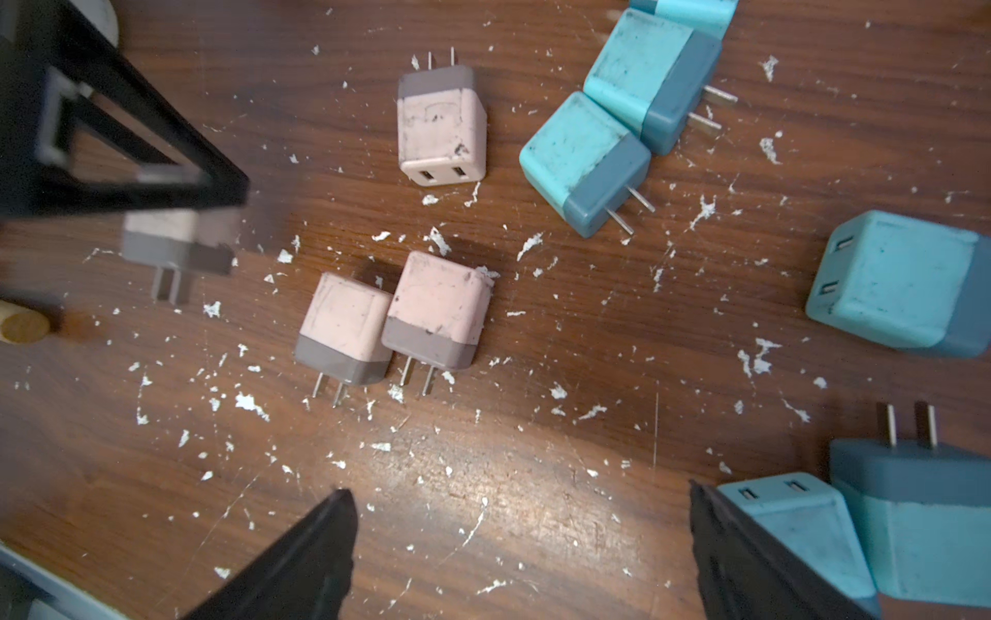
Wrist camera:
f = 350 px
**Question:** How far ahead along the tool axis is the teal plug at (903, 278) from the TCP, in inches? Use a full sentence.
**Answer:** Counting only the direction the gripper points, the teal plug at (903, 278) is ahead of the jaw tips by 2 inches.

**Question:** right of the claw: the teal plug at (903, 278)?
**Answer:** Yes.

